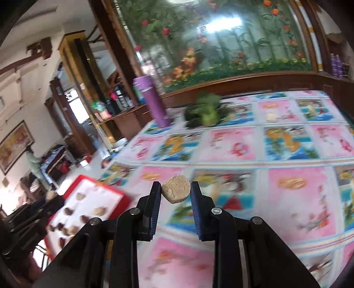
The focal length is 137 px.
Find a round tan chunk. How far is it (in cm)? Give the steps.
Location: (175, 188)
Endpoints: (165, 198), (188, 180)
Apparent size = sqrt((188 - 165)^2 + (198 - 180)^2) = 29 px
Physical size: about 2.7 cm
Depth = focal length * physical size / apparent size = 137 * 2.7 / 29 = 12.8 cm
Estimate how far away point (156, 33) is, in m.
0.992
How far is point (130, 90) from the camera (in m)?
1.468
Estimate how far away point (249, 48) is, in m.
0.815
